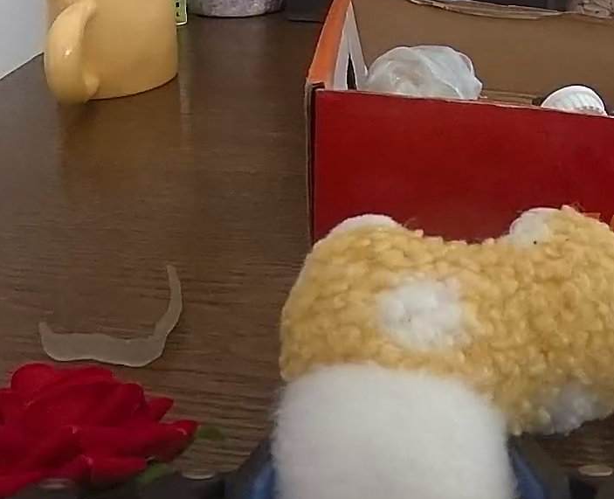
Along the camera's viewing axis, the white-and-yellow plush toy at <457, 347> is 13.2 centimetres out.
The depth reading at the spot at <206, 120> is 39.0 centimetres.
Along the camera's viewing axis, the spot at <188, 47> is 54.1 centimetres out.
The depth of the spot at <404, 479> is 10.9 centimetres.
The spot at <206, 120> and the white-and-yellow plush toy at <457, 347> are 29.1 centimetres apart.
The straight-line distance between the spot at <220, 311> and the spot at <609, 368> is 14.0 centimetres.
